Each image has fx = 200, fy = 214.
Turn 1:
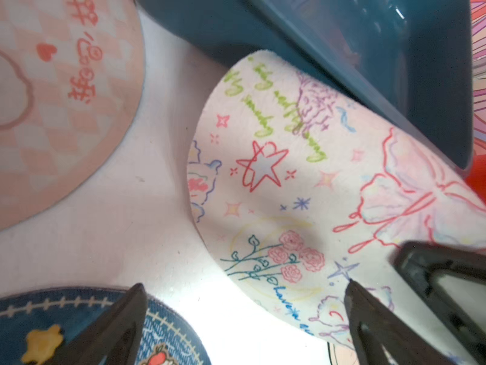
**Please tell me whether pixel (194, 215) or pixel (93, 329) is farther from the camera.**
pixel (194, 215)

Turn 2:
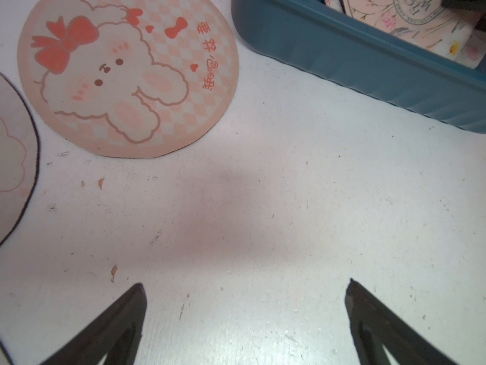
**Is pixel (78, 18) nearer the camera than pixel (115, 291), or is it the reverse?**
pixel (115, 291)

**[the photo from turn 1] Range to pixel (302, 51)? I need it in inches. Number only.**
3.7

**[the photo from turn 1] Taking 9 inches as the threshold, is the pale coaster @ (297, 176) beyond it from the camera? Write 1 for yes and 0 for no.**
0

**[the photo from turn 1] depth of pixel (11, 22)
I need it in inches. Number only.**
3.5

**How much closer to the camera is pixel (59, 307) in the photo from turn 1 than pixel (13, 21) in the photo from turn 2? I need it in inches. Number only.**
2.8

